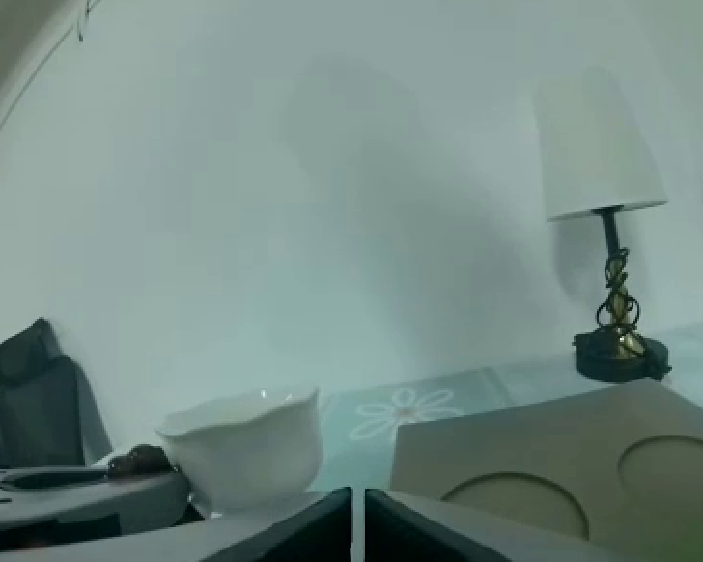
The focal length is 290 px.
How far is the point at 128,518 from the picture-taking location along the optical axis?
0.254 feet

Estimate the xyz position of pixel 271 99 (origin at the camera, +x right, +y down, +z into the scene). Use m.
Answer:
(-0.137, -0.320, 0.486)

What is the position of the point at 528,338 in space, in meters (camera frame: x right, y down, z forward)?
(0.276, 0.080, 0.406)

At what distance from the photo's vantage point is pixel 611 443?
0.405 ft

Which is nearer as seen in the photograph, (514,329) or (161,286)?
(514,329)

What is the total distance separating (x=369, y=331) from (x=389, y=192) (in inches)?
8.63

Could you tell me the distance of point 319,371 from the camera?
0.486m

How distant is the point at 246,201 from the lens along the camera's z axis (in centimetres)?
50.3

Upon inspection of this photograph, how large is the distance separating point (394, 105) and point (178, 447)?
1.661 ft

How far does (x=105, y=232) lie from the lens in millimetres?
594

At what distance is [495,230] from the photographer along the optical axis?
0.418 metres

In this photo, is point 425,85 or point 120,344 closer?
point 425,85

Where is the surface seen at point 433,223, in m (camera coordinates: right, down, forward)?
(0.122, -0.090, 0.439)

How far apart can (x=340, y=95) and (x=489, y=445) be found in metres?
0.520

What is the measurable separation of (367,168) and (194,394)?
55.5 centimetres

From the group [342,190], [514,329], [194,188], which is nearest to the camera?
[514,329]

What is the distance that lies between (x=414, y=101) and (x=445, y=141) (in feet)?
0.269

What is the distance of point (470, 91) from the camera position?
41.7cm

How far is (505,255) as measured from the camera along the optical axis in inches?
16.34

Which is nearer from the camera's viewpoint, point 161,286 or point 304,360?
point 304,360

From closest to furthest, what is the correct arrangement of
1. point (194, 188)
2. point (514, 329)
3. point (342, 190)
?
point (514, 329) → point (342, 190) → point (194, 188)

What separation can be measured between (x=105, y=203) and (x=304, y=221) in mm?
520

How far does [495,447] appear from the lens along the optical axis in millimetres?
163
